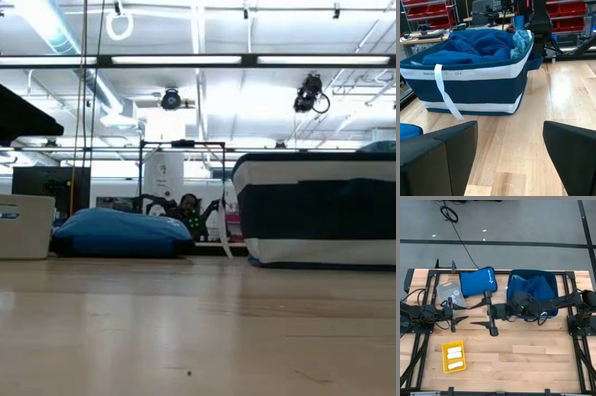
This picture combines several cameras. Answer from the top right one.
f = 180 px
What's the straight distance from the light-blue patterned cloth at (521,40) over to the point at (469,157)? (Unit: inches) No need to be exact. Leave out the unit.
15
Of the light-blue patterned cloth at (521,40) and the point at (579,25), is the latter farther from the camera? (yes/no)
yes
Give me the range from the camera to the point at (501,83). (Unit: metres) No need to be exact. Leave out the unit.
0.33
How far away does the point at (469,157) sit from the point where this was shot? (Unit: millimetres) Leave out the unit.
77
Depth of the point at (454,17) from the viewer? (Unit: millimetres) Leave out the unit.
3343
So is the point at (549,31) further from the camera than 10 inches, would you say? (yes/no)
yes
